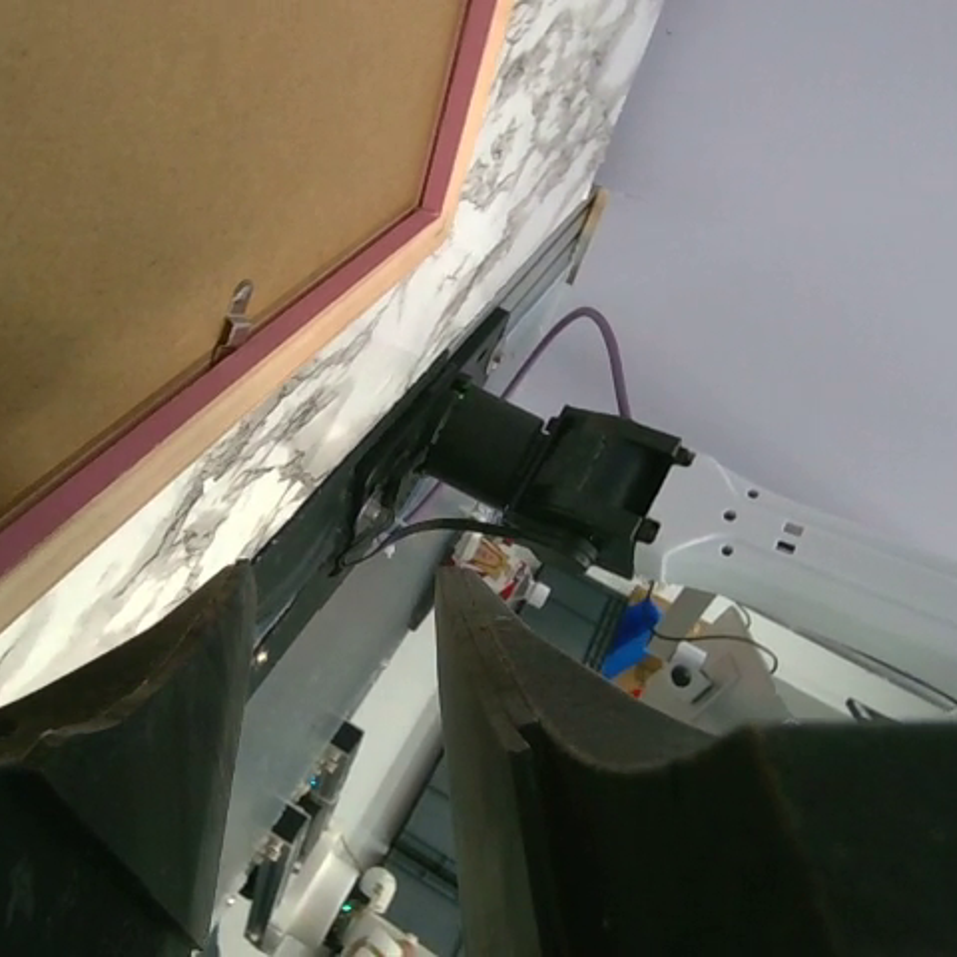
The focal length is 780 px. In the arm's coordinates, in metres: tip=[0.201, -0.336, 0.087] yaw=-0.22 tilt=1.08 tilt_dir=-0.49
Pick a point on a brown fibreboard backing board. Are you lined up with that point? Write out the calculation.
Brown fibreboard backing board: at (12, 208)
Where the gripper would land if lowered straight down: (133, 472)
Error right in the image ≈ 0.009 m (as if seen from straight overhead; perspective puts the point's pixel left of the landing spot)
Error up in the image ≈ 0.060 m
Image right, in the arm's axes = (cos(yaw), sin(yaw)) = (cos(-0.22), sin(-0.22)) = (0.976, -0.218)
Image up, in the arm's axes = (-sin(yaw), cos(yaw)) = (0.218, 0.976)
Move = error right · image right + error up · image up = 0.009 · (0.976, -0.218) + 0.060 · (0.218, 0.976) = (0.022, 0.057) m
Target = tip + move = (0.201, -0.336) + (0.022, 0.057) = (0.223, -0.279) m
Length of the move = √(0.022² + 0.057²) = 0.061 m
Lined up (within 0.02 m)? 0.061 ≥ 0.02, so no
